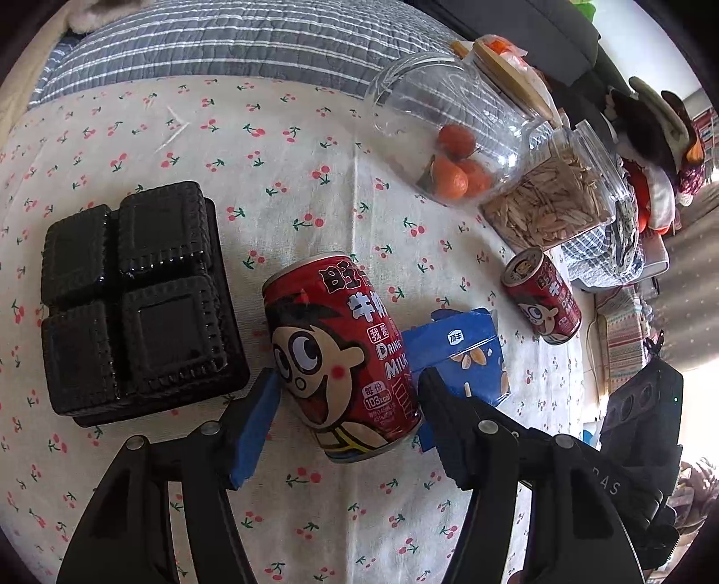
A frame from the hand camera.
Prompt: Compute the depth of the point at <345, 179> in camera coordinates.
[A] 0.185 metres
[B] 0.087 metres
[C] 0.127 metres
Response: A

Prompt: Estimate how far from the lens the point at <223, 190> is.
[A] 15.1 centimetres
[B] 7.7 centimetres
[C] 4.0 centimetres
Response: A

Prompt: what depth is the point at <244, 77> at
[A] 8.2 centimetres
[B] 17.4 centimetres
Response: B

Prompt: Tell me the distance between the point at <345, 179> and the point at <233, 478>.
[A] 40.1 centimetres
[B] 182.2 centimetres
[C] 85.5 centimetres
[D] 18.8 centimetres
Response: D

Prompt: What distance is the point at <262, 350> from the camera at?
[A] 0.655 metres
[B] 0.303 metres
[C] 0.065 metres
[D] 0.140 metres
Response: D

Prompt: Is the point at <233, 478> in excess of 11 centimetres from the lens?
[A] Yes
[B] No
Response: B

